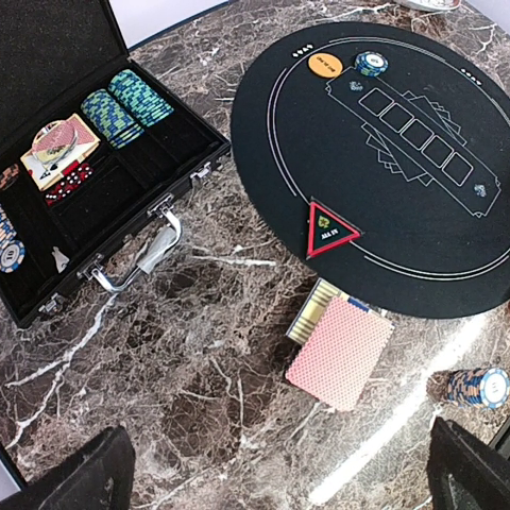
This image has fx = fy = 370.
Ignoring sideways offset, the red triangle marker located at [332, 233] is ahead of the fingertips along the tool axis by 30 cm.
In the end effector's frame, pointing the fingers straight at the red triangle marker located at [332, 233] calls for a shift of 6 cm to the right and 5 cm down.
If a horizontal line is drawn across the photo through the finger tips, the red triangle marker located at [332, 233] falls above it.
